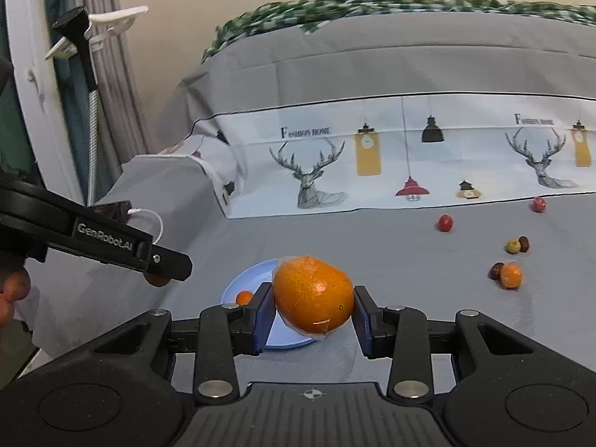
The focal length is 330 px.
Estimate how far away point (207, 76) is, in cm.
82.0
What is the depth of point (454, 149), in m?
0.76
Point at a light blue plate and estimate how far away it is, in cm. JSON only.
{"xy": [284, 338], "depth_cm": 43.0}
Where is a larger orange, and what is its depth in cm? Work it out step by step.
Pixel: (313, 294)
Opposite edges: (273, 276), (350, 315)
Apparent size = sqrt((350 - 273)**2 + (315 - 276)**2) = 86 px
Real size ~ 3.5 cm
Depth = focal length * real size / apparent size = 330 * 3.5 / 86 = 13.4 cm
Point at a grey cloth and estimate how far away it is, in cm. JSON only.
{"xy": [397, 53], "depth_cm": 73.4}
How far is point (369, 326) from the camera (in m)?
0.10
